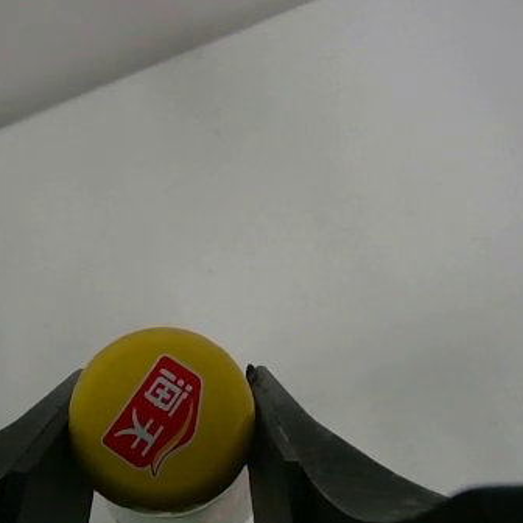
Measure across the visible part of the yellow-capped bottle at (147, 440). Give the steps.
Physical size ≈ 3.1 cm
Edges: (72, 440), (249, 440)
Size in pixels = 249 - 72 = 177 px
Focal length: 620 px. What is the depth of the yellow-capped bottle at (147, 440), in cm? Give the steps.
Depth = focal length × physical size / size in pixels = 620 × 3.1 / 177 = 10.9 cm
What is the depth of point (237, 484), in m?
0.121
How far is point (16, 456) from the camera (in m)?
0.091
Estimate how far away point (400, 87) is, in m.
0.403
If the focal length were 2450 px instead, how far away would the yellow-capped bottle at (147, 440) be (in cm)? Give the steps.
Depth = focal length × physical size / size in pixels = 2450 × 3.1 / 177 = 42.9 cm
